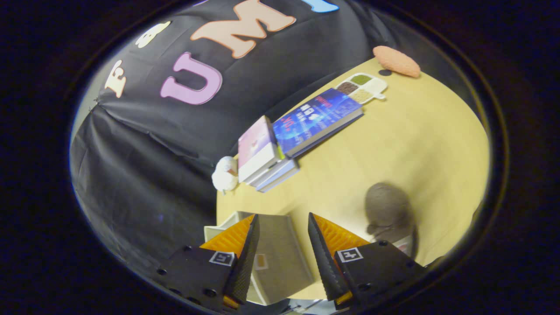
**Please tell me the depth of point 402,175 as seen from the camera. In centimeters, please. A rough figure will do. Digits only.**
23

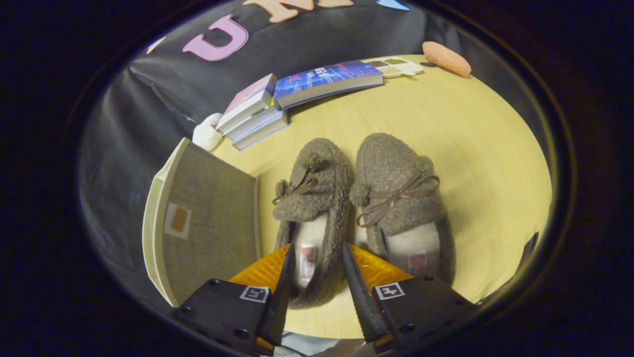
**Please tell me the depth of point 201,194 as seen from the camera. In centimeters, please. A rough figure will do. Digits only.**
17

